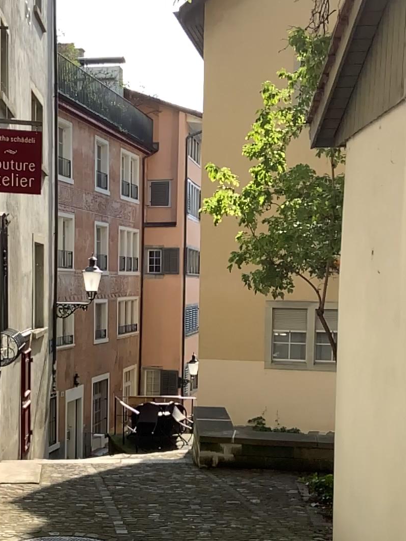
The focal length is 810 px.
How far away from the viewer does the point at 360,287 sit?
182 inches

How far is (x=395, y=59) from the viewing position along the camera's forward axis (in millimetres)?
3966

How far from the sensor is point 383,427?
397 centimetres

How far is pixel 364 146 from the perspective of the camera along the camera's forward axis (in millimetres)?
4650

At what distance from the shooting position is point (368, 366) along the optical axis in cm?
434

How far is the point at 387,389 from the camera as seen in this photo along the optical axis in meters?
3.94

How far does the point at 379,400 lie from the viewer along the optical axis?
4.06 m

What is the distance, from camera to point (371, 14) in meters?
4.44
